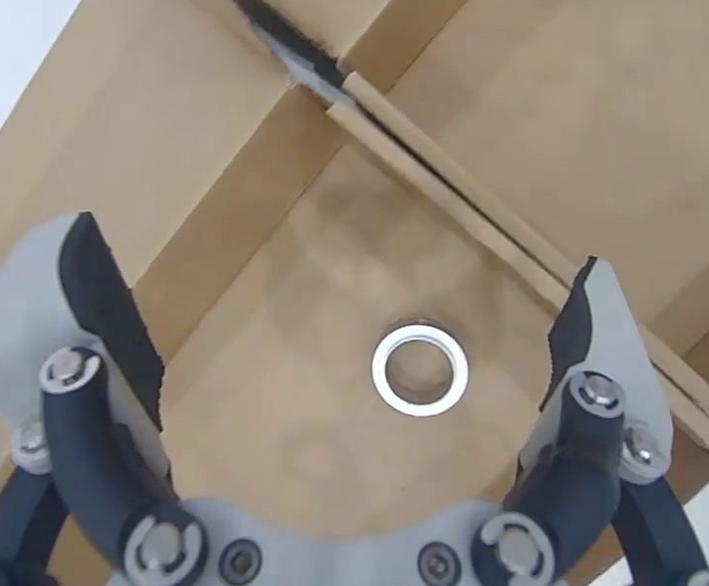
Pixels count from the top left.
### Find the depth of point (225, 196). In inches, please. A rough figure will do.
about 8 inches

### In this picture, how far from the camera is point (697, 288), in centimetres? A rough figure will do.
about 23 centimetres

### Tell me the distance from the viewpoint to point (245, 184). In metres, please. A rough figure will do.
about 0.21 metres

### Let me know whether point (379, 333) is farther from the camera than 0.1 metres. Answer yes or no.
yes

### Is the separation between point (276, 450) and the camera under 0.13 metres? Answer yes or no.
no

